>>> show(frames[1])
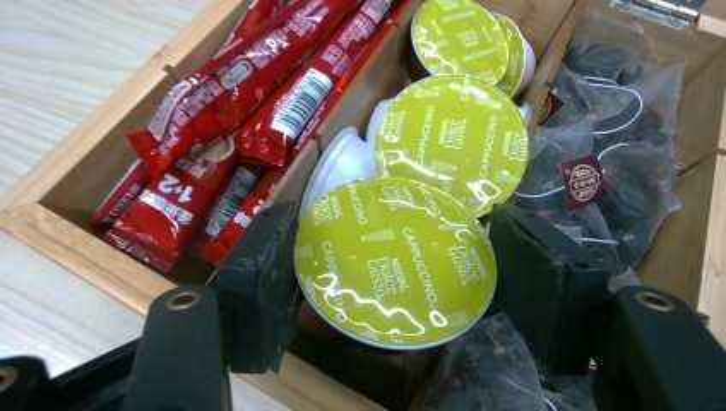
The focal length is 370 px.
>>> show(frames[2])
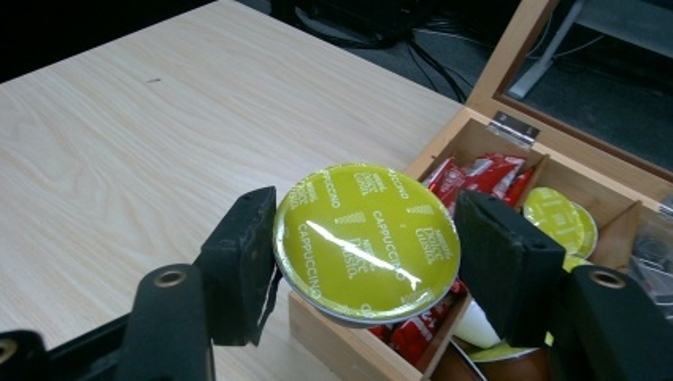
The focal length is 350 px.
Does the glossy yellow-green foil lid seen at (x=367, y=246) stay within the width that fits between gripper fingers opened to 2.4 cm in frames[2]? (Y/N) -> N.
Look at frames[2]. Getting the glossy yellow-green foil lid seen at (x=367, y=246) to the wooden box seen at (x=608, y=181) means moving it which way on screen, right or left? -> Right.
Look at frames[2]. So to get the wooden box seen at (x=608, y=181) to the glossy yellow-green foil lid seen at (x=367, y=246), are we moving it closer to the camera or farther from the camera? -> Closer.
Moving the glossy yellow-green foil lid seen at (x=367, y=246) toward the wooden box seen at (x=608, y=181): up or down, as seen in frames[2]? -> Up.
